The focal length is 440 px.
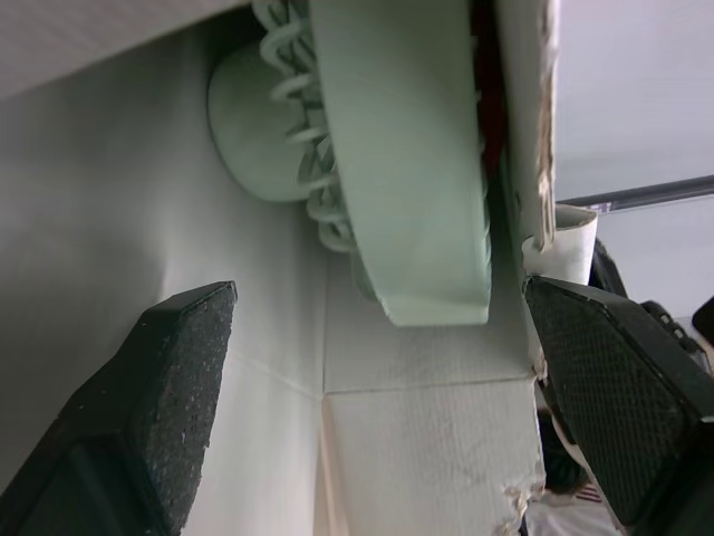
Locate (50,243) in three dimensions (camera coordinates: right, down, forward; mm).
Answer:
(-51, -4, 72)

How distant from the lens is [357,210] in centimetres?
7.7

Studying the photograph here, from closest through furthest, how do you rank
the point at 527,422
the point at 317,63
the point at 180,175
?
the point at 317,63
the point at 180,175
the point at 527,422

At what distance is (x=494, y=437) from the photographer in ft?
0.546

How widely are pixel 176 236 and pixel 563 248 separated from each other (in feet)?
0.291

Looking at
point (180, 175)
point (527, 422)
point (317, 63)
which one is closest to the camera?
point (317, 63)

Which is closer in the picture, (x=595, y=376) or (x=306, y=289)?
(x=595, y=376)

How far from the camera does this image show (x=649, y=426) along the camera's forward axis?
0.203ft

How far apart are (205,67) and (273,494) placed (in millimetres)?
130

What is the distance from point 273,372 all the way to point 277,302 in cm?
2.4

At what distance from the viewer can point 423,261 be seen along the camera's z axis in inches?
3.32

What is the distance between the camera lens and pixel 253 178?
133mm

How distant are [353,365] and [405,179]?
122 millimetres

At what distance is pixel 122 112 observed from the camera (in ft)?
0.299

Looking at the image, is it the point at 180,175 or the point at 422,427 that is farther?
the point at 422,427

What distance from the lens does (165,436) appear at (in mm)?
64

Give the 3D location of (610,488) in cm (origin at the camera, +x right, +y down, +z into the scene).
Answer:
(4.2, 3.6, 7.1)

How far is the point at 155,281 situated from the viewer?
9.4 cm

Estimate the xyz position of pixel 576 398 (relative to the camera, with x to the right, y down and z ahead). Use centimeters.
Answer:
(4.1, 2.4, 8.1)

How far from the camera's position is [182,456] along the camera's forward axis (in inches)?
2.75

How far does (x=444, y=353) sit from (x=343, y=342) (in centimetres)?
4.3

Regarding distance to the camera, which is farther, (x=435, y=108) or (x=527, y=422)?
(x=527, y=422)

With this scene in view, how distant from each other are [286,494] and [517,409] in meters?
0.088
